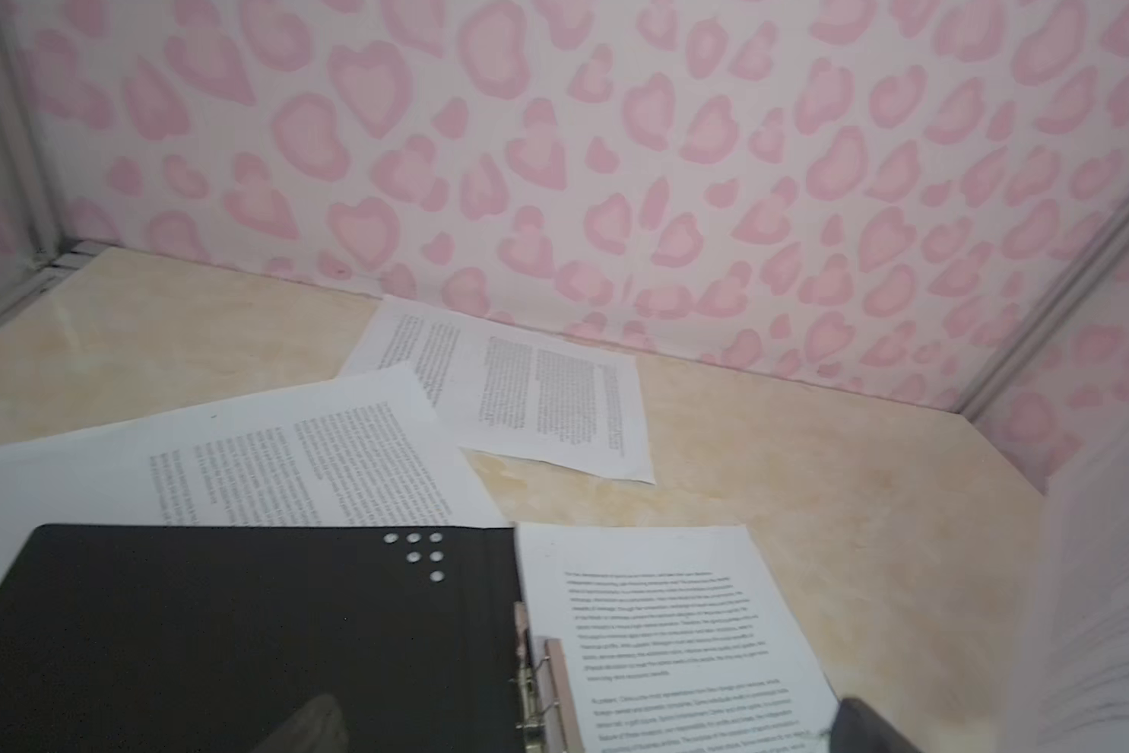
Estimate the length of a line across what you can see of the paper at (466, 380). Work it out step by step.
Actual size ~ 29.4 cm
Opposite edges: (353, 353), (646, 425)
Apparent size = sqrt((646 - 353)**2 + (425 - 353)**2) = 302 px
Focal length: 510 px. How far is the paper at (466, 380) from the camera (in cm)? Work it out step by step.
Depth = focal length * actual size / apparent size = 510 * 29.4 / 302 = 49.6 cm
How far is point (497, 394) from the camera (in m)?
0.499
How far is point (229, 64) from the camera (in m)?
0.457
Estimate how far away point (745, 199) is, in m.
0.588
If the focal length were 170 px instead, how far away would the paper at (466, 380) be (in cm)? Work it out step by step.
Depth = focal length * actual size / apparent size = 170 * 29.4 / 302 = 16.5 cm
